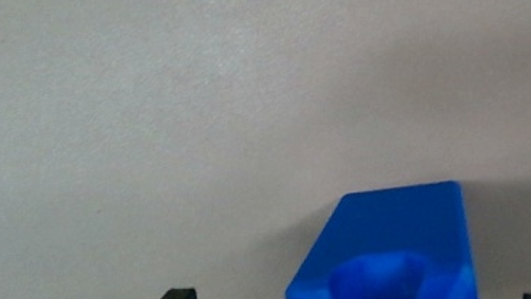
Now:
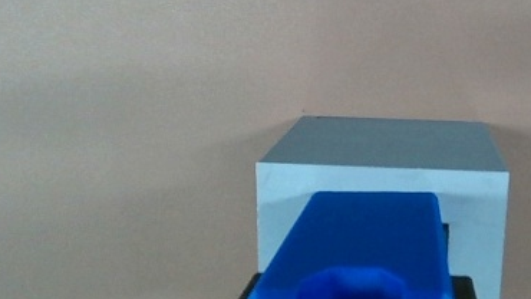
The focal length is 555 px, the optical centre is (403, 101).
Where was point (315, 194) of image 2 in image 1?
moved
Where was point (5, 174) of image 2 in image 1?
out of view
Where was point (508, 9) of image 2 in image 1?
out of view
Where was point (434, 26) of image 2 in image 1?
out of view
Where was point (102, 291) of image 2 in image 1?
out of view
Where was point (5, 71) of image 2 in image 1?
out of view
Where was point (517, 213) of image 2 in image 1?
out of view
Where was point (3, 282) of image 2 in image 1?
out of view
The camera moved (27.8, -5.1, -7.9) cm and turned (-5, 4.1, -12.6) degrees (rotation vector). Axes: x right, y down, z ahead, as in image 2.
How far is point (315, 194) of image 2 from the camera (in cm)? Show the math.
Same point in image 1: it moved, so can't triangulate
Depth by eye ≈ 18.7 cm
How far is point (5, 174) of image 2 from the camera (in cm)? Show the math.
Same point in image 1: out of view, so can't triangulate
Depth by eye ≈ 27.7 cm
